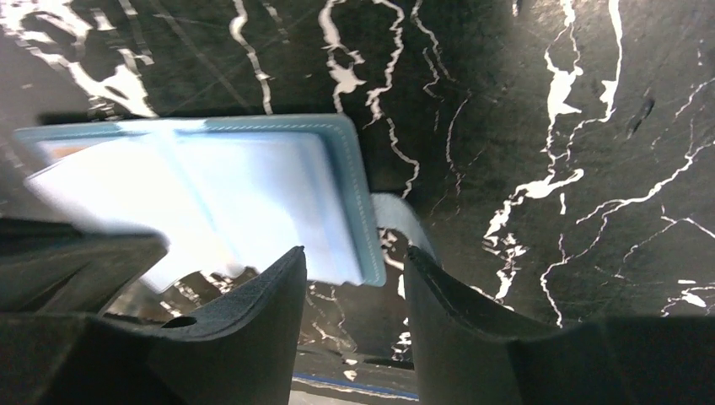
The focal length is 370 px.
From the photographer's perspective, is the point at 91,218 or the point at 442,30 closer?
the point at 442,30

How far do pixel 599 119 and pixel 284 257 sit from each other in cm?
11.1

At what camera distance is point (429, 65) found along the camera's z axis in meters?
0.109

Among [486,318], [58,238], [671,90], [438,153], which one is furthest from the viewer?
[58,238]

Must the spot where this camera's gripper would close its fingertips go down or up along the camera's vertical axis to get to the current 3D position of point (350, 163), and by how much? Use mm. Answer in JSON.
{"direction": "up", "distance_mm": 36}

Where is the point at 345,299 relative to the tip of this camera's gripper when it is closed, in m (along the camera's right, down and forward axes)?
(-0.006, 0.041, 0.085)

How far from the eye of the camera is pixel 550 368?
42 mm

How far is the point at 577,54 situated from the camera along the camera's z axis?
0.099 metres

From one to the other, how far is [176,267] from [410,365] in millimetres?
197

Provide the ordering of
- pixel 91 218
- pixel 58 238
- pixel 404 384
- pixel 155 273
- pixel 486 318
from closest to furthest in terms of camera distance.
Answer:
pixel 486 318, pixel 58 238, pixel 91 218, pixel 155 273, pixel 404 384

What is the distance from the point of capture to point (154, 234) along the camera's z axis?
194 mm

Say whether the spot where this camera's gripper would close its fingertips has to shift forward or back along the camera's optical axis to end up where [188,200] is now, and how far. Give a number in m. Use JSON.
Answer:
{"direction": "forward", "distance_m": 0.024}

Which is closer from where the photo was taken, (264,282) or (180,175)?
(264,282)

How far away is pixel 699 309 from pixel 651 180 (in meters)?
0.094

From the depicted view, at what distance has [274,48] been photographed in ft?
0.379

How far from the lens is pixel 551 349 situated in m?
0.041

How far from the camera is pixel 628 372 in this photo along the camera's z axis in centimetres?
3.1

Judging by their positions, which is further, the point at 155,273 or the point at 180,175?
the point at 155,273

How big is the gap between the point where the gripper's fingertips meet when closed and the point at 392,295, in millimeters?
80

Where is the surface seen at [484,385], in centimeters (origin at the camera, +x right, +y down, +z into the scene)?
(1.9, 2.7, 5.6)

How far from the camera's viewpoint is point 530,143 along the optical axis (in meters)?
0.122

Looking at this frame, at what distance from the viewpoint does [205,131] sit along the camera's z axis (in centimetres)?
14.3

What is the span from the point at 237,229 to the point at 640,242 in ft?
0.585

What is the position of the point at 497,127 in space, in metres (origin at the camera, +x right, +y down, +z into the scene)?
(0.046, -0.026, 0.120)

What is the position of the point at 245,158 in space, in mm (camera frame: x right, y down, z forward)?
(-45, -19, 147)

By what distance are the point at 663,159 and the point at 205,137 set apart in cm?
16.2

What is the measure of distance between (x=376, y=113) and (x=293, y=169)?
4.2 centimetres
